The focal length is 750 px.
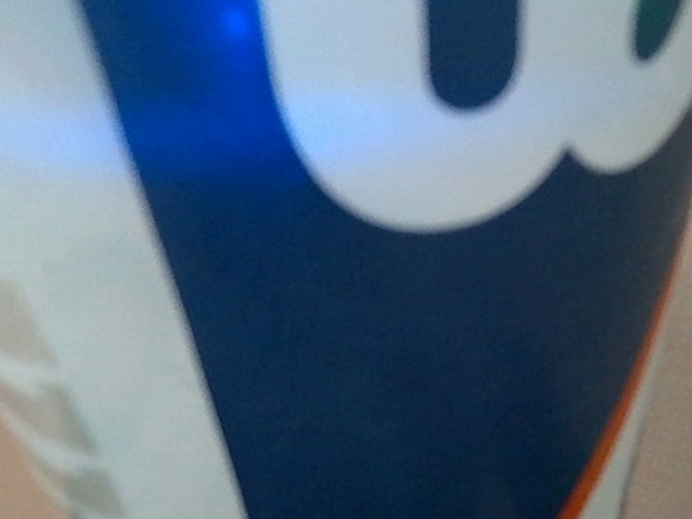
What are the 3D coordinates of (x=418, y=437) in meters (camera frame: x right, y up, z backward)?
(0.005, -0.013, -0.055)

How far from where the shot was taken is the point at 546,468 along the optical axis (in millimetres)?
63

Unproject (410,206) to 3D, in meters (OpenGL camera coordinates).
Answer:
(0.004, 0.003, -0.045)

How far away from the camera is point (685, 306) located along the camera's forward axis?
25.7 centimetres

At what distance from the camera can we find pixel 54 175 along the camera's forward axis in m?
0.043

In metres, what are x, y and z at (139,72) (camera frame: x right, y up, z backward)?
(-0.010, 0.009, -0.040)

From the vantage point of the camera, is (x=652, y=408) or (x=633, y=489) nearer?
(x=633, y=489)

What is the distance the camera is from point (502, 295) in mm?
49

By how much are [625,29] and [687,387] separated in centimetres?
21.4

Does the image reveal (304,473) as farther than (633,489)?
No

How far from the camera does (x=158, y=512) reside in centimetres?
6.2

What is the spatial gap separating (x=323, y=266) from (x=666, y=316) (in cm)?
24.0

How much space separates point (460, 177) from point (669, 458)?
199mm

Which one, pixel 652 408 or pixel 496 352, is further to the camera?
pixel 652 408

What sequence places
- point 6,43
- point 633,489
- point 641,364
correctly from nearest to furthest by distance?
1. point 6,43
2. point 641,364
3. point 633,489

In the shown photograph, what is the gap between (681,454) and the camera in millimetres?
210

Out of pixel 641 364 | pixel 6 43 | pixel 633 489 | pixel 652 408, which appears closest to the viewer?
pixel 6 43

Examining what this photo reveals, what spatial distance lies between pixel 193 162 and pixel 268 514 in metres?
0.030

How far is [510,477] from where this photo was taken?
0.202 ft

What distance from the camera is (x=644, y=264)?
60 millimetres

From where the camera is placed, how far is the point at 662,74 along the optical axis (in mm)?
48

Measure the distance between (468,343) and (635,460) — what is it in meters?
0.185

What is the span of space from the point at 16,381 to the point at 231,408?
0.060 feet
